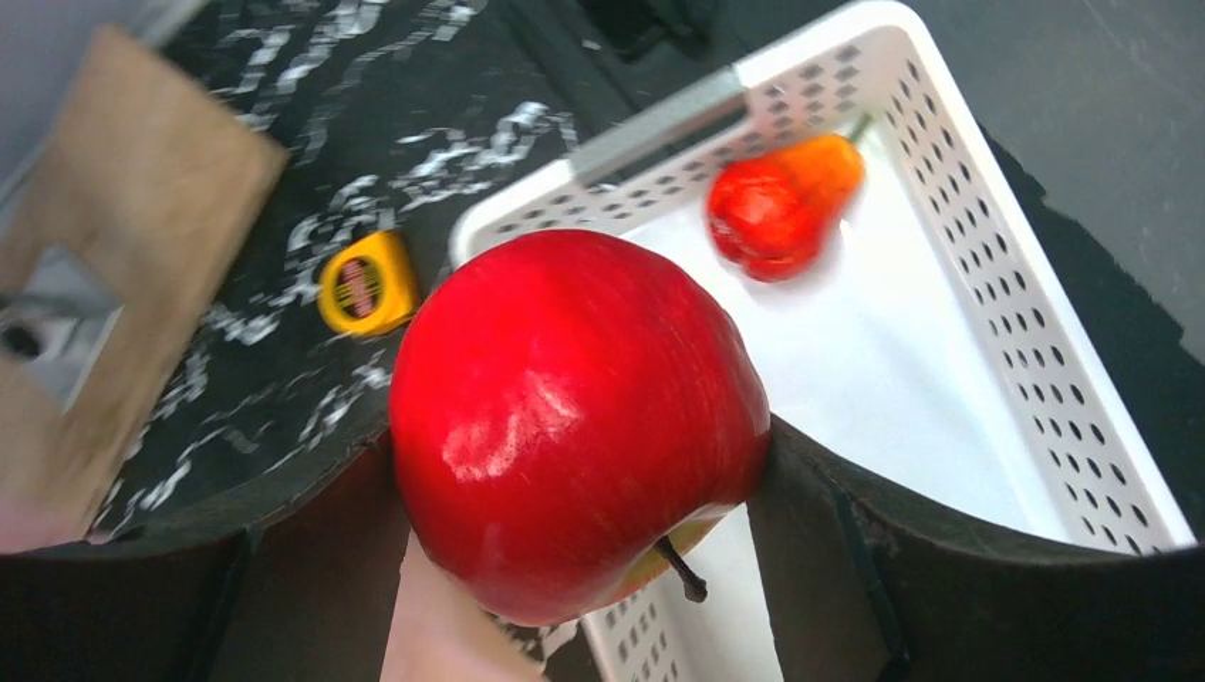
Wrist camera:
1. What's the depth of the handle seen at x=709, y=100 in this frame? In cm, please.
24.9 cm.
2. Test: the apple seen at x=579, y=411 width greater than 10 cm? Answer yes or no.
No.
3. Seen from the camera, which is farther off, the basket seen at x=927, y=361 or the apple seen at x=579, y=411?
The basket.
